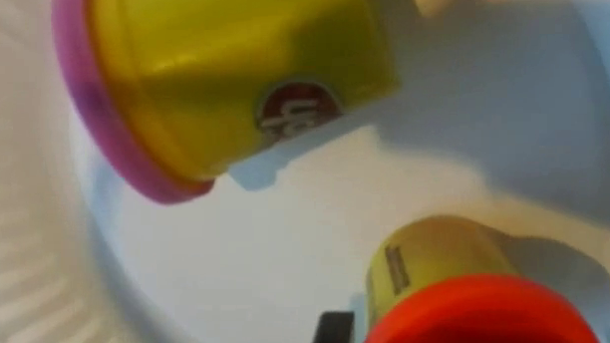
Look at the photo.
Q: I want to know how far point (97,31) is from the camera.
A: 13.9 cm.
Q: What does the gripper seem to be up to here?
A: It seems to be picking up or placing small tubs on a plate.
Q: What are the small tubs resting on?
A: a white plate
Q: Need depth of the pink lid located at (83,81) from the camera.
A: 13.7 cm.
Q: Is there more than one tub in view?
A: Yes, there are two
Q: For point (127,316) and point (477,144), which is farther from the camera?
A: Point (127,316).
